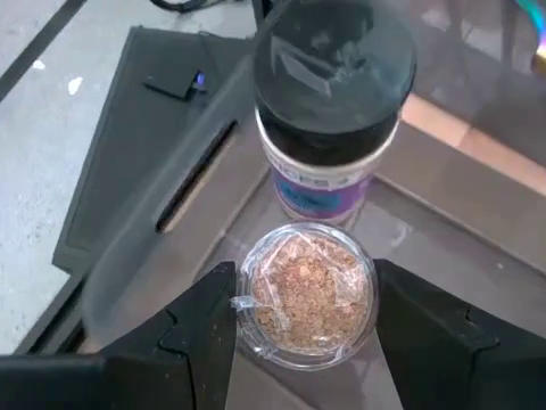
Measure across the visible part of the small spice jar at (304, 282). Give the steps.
True size ≈ 3.9 cm
Endpoints: (304, 222), (304, 369)
Apparent size = 369 - 222 = 147 px
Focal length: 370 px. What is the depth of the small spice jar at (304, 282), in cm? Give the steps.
Depth = focal length · true size / apparent size = 370 · 3.9 / 147 = 9.8 cm
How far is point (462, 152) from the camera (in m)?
0.205
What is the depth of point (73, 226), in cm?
59.5
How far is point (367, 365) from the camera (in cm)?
18.5
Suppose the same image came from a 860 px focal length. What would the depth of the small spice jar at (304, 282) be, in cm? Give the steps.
Depth = focal length · true size / apparent size = 860 · 3.9 / 147 = 22.8 cm
